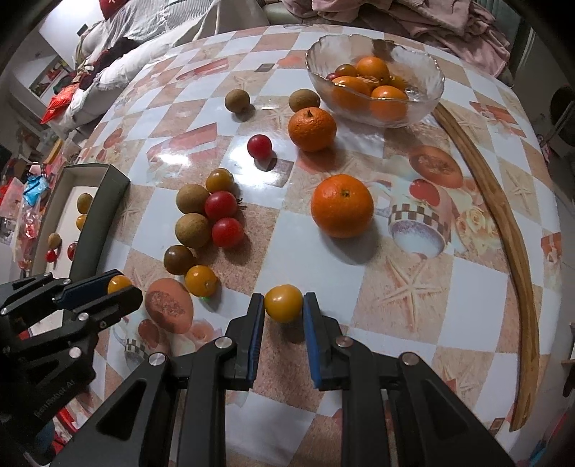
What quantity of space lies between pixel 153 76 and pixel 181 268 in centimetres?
42.1

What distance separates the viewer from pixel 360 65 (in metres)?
0.149

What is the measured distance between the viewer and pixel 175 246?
0.142m

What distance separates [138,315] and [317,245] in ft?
0.520

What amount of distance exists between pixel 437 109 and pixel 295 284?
21.4cm

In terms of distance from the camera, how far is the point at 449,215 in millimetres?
128

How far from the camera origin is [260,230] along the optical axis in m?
0.152

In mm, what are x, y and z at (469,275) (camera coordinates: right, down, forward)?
(134, 21, 115)

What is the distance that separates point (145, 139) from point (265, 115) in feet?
0.519

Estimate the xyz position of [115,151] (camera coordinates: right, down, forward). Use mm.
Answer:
(-238, -134, 227)

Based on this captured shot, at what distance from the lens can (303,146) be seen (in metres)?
0.149

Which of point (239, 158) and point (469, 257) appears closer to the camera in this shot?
point (469, 257)

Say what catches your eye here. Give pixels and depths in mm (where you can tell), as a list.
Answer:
- wooden strip (503,216)
- lone red tomato (260,146): 155 mm
- glass bowl (424,68)

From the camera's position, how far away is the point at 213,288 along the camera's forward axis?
140mm

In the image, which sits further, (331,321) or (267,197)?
(267,197)

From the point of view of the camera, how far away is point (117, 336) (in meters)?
0.153

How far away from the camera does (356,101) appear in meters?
0.124

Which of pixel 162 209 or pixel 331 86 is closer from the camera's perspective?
pixel 331 86
